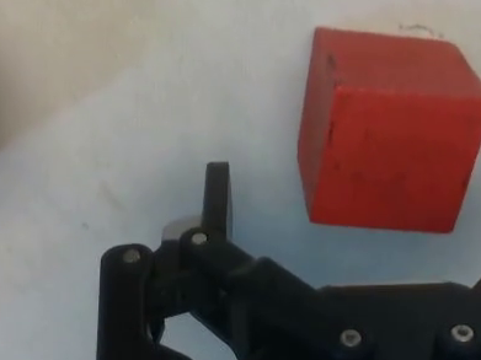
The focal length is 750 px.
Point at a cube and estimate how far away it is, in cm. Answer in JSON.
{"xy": [391, 129], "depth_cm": 22.5}
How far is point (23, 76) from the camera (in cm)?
26.0
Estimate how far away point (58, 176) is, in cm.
28.5
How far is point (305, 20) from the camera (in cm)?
25.4
